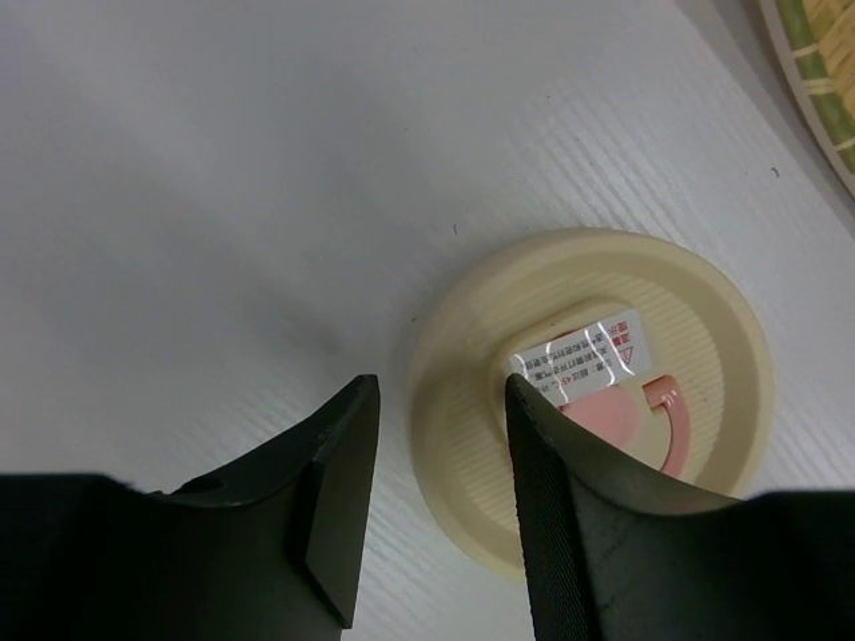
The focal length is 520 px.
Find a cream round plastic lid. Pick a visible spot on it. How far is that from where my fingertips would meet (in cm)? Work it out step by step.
Where the fingertips would meet: pixel (437, 388), depth ≈ 14.9 cm
Cream round plastic lid: pixel (631, 333), depth ≈ 15.2 cm
Forward = object depth - fingertip depth = 15.2 - 14.9 = 0.3 cm
Right of the fingertips ≈ 5.7 cm
Down from the fingertips ≈ -1.6 cm
Total distance = sqrt(forward^2 + right^2 + down^2) = sqrt(0.3^2 + 5.7^2 + (-1.6)^2) = 5.9 cm
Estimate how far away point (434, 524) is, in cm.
17.6
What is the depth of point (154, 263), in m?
0.15
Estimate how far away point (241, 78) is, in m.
0.14
